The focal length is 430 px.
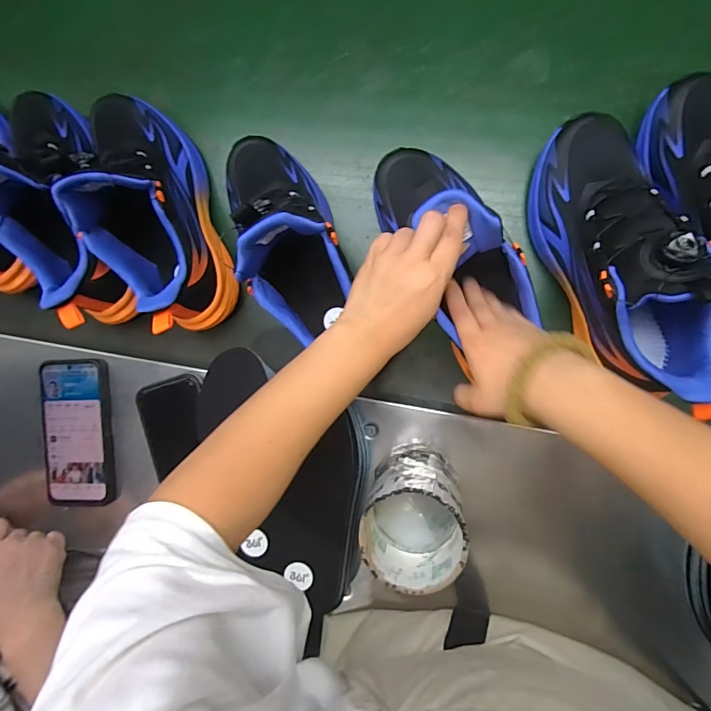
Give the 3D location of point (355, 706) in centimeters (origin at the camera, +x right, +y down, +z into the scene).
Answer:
(0.0, 19.4, 24.0)

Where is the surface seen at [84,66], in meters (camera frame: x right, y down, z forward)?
(-0.321, -0.343, 0.515)

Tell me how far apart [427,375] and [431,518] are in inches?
5.69

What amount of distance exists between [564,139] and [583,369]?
234 millimetres

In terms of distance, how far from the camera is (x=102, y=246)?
15.65 inches

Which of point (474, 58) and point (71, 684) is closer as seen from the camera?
point (71, 684)

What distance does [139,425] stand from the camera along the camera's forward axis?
1.606ft

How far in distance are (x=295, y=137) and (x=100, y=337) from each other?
0.316m

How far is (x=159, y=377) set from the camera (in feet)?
1.604

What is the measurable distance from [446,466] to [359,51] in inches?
17.25

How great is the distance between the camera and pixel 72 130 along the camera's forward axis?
46.4 centimetres

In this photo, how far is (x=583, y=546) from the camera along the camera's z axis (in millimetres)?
587

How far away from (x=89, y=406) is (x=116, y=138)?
0.290 meters

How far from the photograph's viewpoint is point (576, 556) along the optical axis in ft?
1.927

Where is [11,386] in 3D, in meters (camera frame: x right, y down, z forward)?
(-0.435, 0.039, 0.549)

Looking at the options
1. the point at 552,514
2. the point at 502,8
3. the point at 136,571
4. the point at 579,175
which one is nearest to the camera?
the point at 136,571

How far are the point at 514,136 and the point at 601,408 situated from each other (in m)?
0.304

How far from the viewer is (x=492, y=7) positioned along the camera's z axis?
433mm

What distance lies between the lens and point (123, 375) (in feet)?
1.617

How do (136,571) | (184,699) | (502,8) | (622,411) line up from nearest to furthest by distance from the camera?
(184,699), (136,571), (622,411), (502,8)

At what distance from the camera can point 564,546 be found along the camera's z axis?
59.6 centimetres

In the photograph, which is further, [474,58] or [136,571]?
[474,58]

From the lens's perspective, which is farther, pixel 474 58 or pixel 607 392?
pixel 474 58
